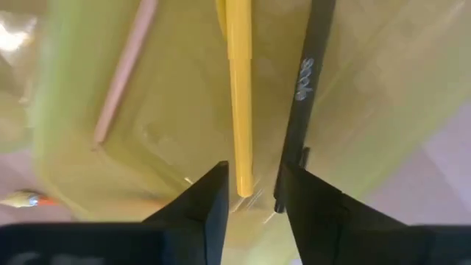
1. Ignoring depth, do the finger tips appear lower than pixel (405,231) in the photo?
no
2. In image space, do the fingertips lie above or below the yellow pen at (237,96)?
below
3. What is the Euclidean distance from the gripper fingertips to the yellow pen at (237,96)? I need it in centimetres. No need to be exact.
4 cm
